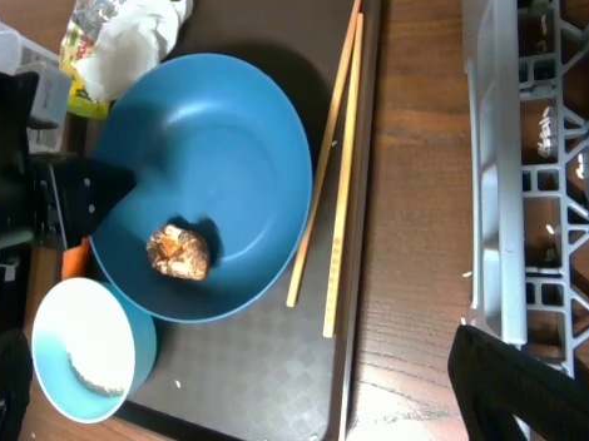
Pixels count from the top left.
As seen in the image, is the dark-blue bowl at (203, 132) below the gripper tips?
No.
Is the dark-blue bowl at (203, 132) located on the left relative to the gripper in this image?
Yes.
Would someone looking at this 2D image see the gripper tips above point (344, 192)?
No.
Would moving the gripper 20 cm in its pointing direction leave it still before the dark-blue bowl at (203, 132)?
Yes.
